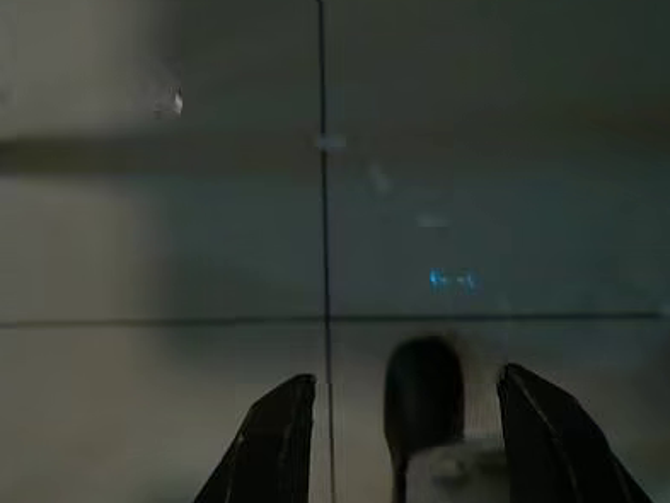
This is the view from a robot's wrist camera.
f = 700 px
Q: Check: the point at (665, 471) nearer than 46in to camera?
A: Yes.
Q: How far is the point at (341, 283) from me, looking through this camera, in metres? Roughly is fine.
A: 0.62m.
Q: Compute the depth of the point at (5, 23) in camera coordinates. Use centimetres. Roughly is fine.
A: 64cm.
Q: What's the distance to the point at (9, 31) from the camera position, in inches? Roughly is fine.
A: 25in.
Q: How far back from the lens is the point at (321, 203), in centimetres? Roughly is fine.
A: 62cm.
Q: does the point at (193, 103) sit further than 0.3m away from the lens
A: Yes.
